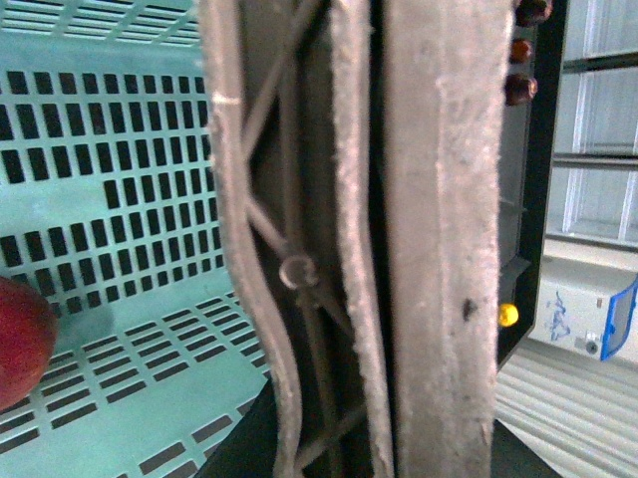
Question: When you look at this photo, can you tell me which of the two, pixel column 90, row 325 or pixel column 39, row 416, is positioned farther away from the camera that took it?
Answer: Pixel column 90, row 325

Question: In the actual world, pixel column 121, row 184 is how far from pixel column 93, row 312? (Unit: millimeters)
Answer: 95 mm

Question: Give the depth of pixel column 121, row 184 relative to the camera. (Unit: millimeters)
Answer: 284 mm

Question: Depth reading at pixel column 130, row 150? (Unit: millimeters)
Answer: 283 mm

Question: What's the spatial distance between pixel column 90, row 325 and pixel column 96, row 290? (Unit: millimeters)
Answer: 26 mm

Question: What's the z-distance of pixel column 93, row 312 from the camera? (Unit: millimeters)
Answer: 286 mm

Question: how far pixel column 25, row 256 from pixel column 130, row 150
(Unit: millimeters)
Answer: 96 mm

